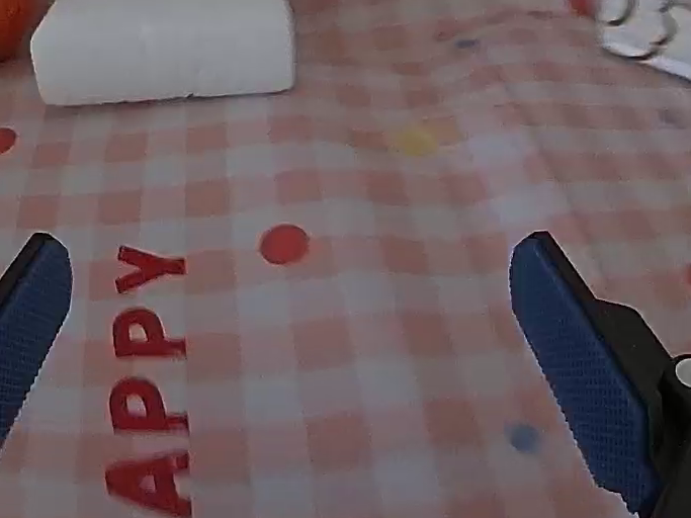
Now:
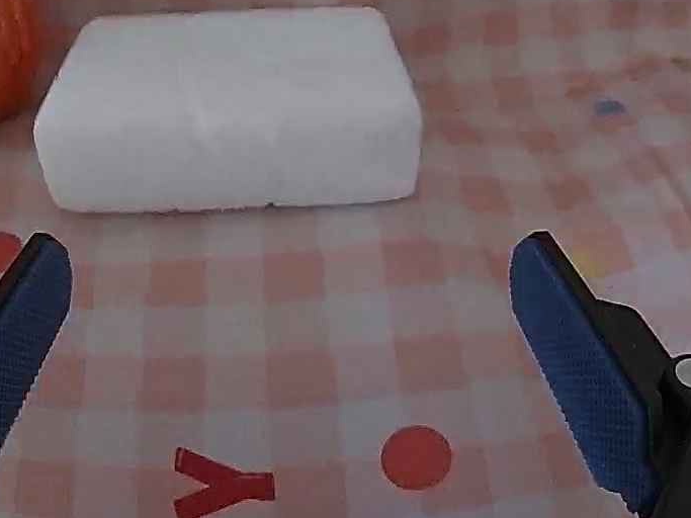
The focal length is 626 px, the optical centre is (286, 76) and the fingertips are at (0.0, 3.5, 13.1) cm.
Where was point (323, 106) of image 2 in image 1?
[226, 26]
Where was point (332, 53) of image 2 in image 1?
[239, 1]
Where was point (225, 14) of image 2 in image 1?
out of view
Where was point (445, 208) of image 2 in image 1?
[320, 101]
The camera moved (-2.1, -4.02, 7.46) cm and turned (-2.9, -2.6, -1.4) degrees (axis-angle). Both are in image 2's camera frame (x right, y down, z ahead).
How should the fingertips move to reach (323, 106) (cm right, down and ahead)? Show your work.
In image 1: (226, 26)
Lens distortion: small
Without the rotation = (226, 26) rotated by (2.9, 2.6, 1.4) degrees = (256, -7)
Shift in y = -7 − 106 = -113 px
Pixels from centre = -7 − 76 = -83 px
Depth = (focal length × move down − pixels from centre × move ahead) / shift = (626 × (-4.02) − (-83) × 7.46) / (-113) = (-2516.52 − (-619.18)) / (-113) = -1897.34 / (-113) = 16.8 cm
Right of the camera = (x − centre x) × depth / focal length = (323 − 286) × 16.8 / 626 = 1.0 cm
Down from the camera = (y − centre y) × depth / focal length = (106 − 76) × 16.8 / 626 = 0.8 cm
Offset = (right, down, depth) − fingertips = (1.0, 0.8, 16.8) − (0.0, 3.5, 13.1) = (1.0, -2.7, 3.7) cm
Would the fingertips close on that exact spot? no
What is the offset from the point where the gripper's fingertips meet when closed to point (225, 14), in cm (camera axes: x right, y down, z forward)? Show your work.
In image 1: out of view, so can't triangulate
Estimated depth ≈ 20.3 cm
Right of the camera = (x − centre x) × depth / focal length = (225 − 286) × 20.3 / 626 = -2.0 cm
Down from the camera = (y − centre y) × depth / focal length = (14 − 76) × 20.3 / 626 = -2.0 cm
Offset = (right, down, depth) − fingertips = (-2.0, -2.0, 20.3) − (0.0, 3.5, 13.1) = (-2.0, -5.5, 7.2) cm
Would the fingertips close on that exact spot? no
